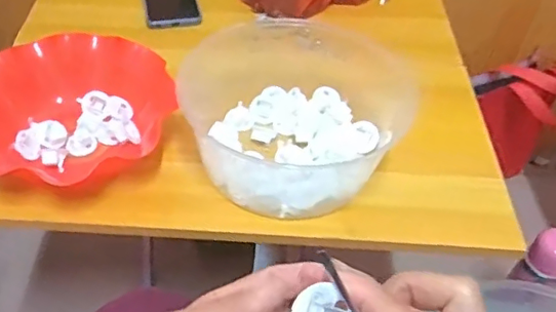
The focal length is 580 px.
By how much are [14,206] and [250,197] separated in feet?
0.797

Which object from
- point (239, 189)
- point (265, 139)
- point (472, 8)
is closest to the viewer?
point (239, 189)

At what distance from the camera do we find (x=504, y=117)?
3.814ft

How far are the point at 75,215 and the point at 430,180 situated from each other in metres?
0.375

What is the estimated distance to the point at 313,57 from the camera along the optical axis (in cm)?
76.7

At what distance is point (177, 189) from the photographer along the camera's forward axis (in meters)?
0.599

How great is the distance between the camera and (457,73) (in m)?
0.753

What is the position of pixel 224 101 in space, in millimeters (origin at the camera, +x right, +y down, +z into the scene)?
(-64, -63, 676)

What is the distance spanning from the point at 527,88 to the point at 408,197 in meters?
0.587

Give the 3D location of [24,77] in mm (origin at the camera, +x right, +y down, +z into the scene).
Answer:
(-287, -89, 634)

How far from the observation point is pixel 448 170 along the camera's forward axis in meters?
0.643

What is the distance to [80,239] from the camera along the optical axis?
1.118 m

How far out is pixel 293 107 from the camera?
0.676 meters

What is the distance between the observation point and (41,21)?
0.802 metres

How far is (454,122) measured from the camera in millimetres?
681

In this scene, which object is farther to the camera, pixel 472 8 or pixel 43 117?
pixel 472 8

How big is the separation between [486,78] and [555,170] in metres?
0.395

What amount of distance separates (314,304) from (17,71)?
20.18 inches

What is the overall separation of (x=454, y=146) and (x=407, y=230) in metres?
0.122

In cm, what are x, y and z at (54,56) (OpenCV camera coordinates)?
(-26.1, -11.5, 65.9)

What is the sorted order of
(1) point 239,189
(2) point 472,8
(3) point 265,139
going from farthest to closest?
1. (2) point 472,8
2. (3) point 265,139
3. (1) point 239,189

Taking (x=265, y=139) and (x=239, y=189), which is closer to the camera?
(x=239, y=189)

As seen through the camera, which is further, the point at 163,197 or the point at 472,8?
the point at 472,8
